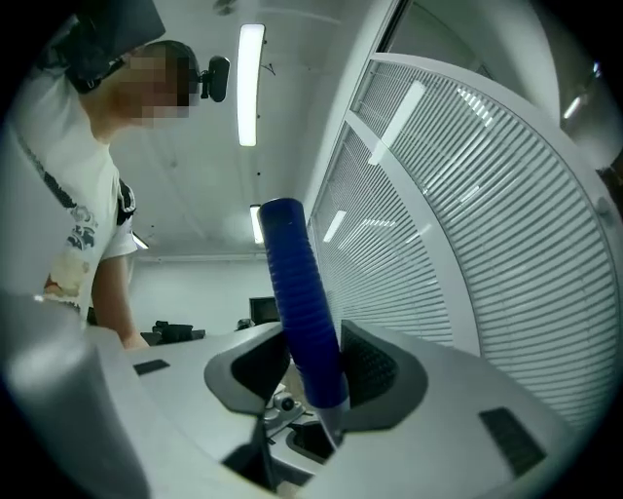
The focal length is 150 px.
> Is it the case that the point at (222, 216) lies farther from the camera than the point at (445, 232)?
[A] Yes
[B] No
[A] Yes
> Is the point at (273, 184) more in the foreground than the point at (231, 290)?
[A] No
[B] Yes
[B] Yes
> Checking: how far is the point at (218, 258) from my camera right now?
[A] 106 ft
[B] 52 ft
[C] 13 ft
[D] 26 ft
[C] 13 ft
